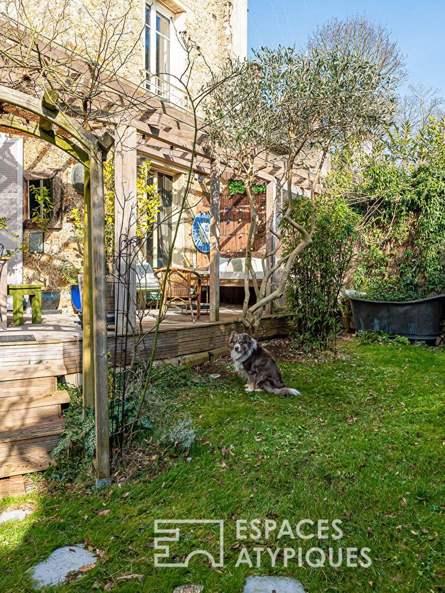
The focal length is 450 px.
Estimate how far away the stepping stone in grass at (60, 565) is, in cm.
211.5
